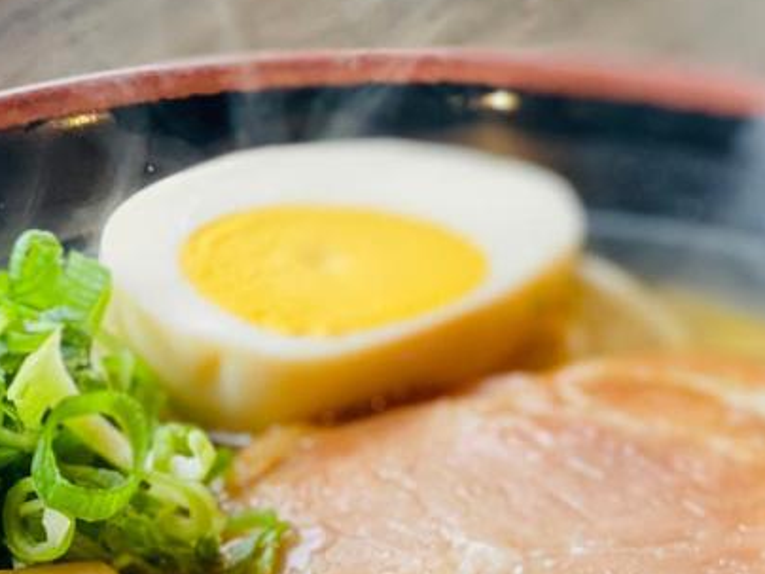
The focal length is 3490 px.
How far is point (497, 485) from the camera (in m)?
0.409
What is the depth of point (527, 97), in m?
0.483
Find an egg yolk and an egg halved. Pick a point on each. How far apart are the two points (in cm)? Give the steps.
Egg yolk: at (328, 268), depth: about 43.4 cm
Egg halved: at (339, 275), depth: about 43.5 cm
Gap in the image plane: about 0.2 cm
Depth gap = 43.5 - 43.4 = 0.1 cm
Distance = sqrt(gap in the image plane^2 + depth gap^2) = sqrt(0.2^2 + 0.1^2) = 0.2 cm
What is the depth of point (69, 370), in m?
0.393
